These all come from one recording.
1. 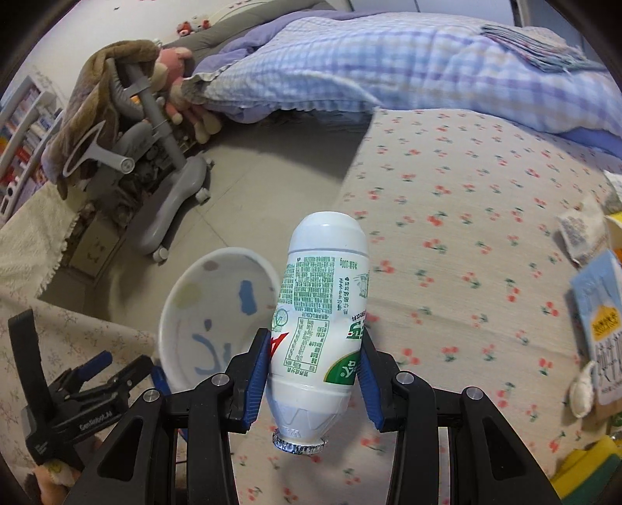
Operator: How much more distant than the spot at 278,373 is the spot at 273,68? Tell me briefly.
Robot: 16.9 inches.
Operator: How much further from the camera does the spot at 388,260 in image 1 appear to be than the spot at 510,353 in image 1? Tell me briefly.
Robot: The spot at 388,260 in image 1 sits 2.8 inches further back.
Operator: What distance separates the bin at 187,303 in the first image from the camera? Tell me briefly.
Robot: Close to 11.8 inches.
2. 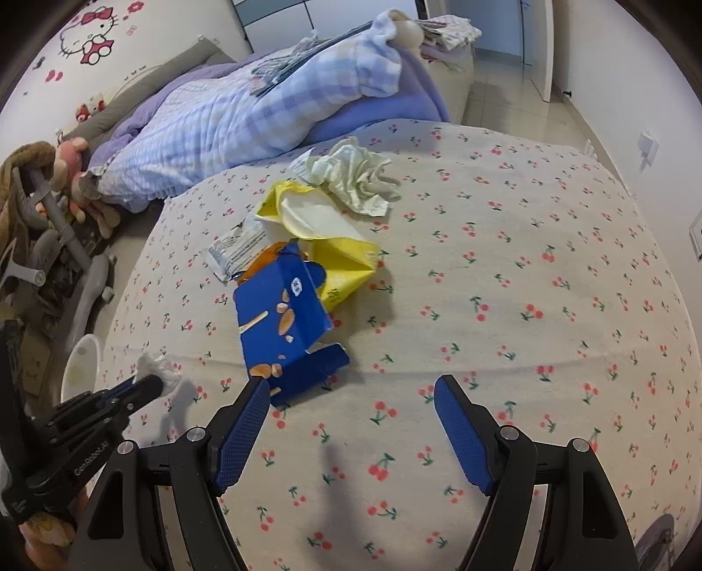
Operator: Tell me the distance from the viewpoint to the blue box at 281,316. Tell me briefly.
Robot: Close to 6.9 inches.
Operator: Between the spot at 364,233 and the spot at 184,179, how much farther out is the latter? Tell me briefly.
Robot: Just about 10.6 inches.
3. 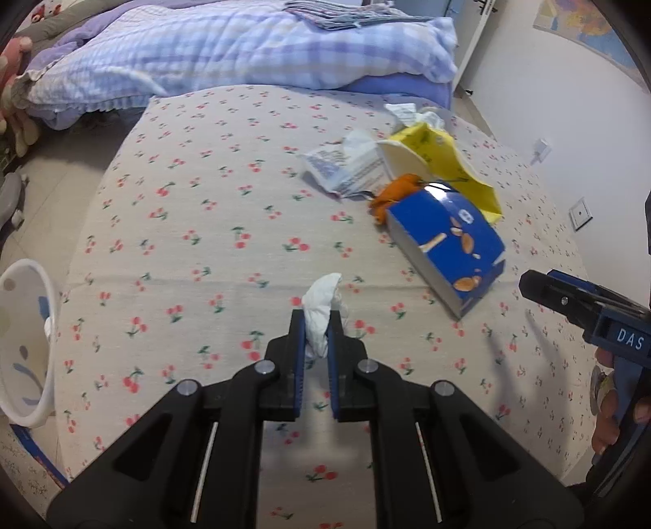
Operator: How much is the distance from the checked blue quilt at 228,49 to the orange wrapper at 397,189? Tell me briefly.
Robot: It's about 14.9 inches.
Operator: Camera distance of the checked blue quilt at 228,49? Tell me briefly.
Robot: It's about 11.7 inches away.
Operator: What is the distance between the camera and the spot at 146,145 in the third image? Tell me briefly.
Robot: Estimated at 8.8 inches.
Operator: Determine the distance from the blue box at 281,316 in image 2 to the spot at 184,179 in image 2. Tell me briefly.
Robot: Best guess: 22.7 inches.
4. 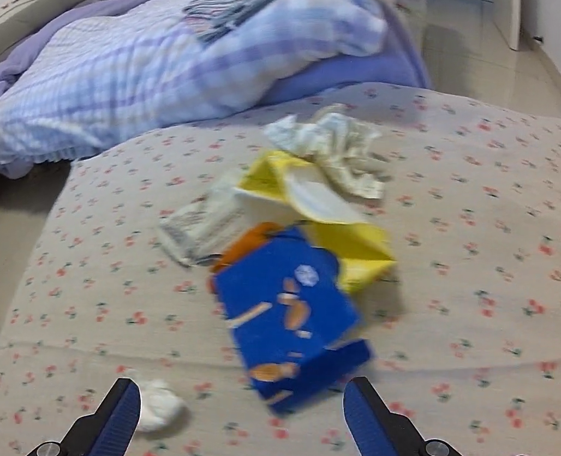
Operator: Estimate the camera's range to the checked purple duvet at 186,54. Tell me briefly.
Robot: Depth: 15.3 inches.
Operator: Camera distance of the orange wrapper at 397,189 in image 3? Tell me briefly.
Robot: I'd say 7.9 inches.
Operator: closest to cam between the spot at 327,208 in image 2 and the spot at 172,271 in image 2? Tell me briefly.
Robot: The spot at 327,208 in image 2, I think.
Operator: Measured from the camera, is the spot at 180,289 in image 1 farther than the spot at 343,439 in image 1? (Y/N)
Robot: Y
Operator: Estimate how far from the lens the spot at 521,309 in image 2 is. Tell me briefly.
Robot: Around 6.8 inches.
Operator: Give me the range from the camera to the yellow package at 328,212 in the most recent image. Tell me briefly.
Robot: It's 7.6 inches away.
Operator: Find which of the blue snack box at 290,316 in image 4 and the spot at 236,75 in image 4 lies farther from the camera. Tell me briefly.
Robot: That would be the spot at 236,75 in image 4.
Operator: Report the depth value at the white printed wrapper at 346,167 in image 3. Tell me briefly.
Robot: About 8.1 inches from the camera.
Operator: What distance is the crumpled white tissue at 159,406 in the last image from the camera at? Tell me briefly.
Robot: Somewhere near 6.8 inches.
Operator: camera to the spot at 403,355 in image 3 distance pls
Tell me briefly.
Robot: I'd say 5.9 inches.
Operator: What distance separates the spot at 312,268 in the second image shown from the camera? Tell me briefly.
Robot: I'd say 7.0 inches.
